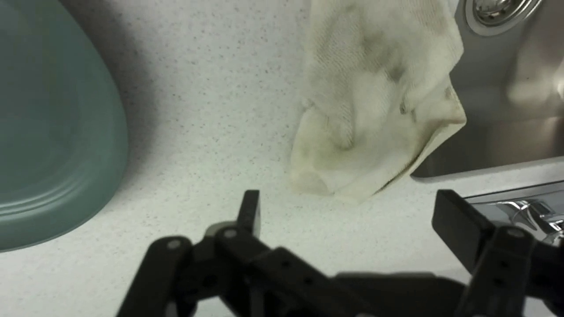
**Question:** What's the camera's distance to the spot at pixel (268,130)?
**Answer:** about 0.276 metres

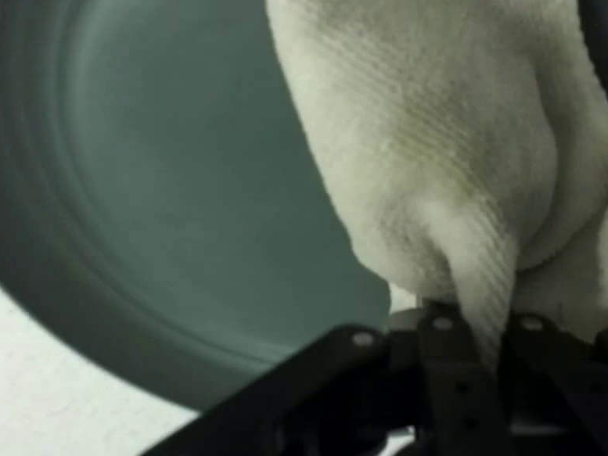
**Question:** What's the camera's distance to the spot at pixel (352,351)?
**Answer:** about 0.115 metres

